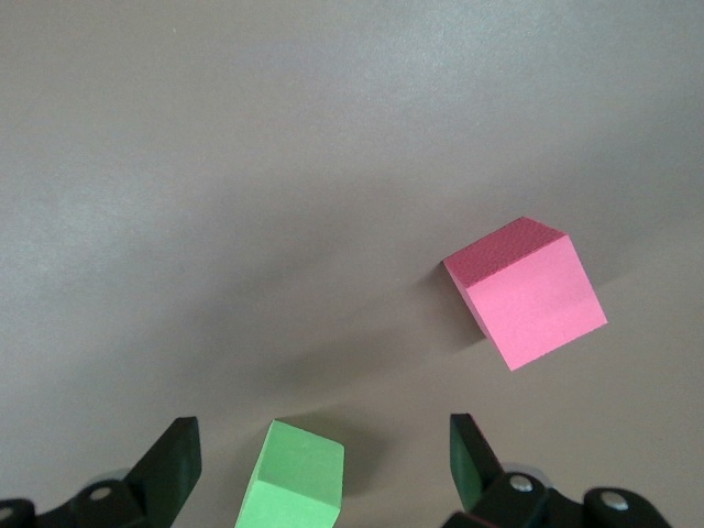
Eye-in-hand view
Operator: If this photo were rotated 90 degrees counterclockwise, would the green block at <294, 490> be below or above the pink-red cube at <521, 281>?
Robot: Below.
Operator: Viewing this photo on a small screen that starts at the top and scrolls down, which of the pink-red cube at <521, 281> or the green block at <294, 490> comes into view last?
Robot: The green block.
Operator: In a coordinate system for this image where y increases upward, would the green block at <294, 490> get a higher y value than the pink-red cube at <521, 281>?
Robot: No.
